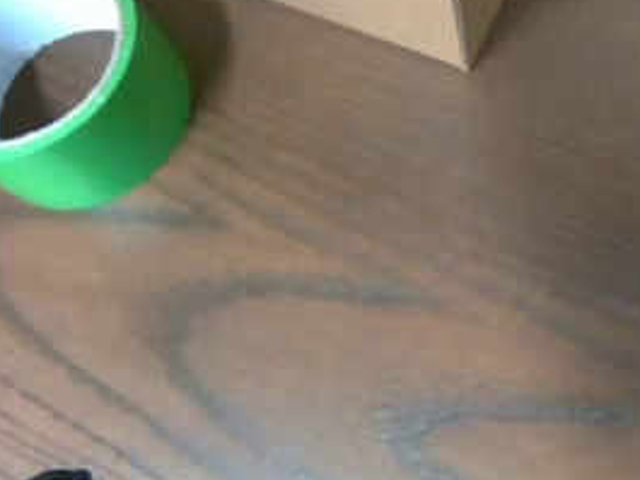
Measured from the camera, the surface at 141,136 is 31 cm away.
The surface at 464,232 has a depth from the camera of 29 cm.
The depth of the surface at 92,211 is 33 cm.
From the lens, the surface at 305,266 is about 30 cm away.
